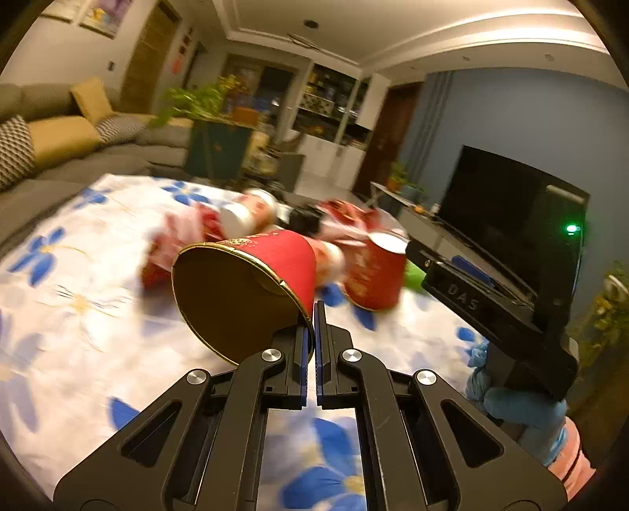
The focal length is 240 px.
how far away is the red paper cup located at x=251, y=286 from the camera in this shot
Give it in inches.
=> Its depth is about 6.3 inches.
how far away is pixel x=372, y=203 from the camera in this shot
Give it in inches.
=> Its depth is about 137.4 inches.
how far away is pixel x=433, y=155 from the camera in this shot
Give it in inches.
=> Its depth is about 101.2 inches.
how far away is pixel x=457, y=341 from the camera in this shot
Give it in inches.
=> Its depth is about 9.8 inches.
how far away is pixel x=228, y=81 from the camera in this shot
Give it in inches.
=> Its depth is about 109.5 inches.
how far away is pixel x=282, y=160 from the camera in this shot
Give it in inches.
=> Its depth is about 79.5 inches.
